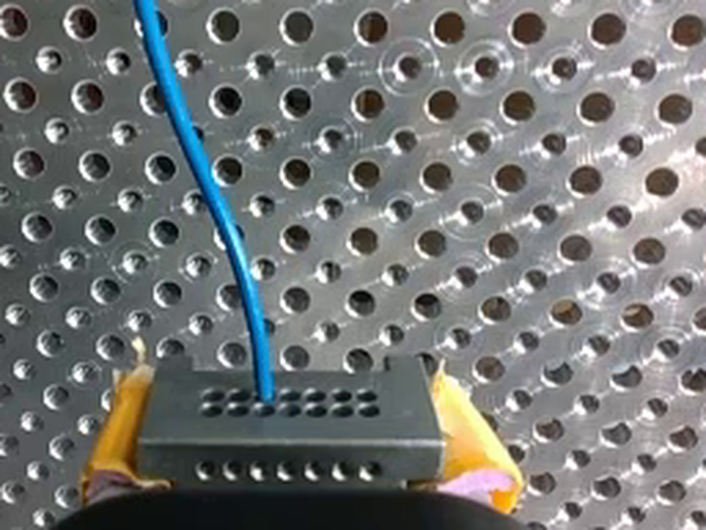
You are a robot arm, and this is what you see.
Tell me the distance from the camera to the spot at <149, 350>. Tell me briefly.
Roughly 26.2 cm.
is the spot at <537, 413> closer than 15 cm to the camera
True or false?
False.
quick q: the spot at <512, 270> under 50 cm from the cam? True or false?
True.
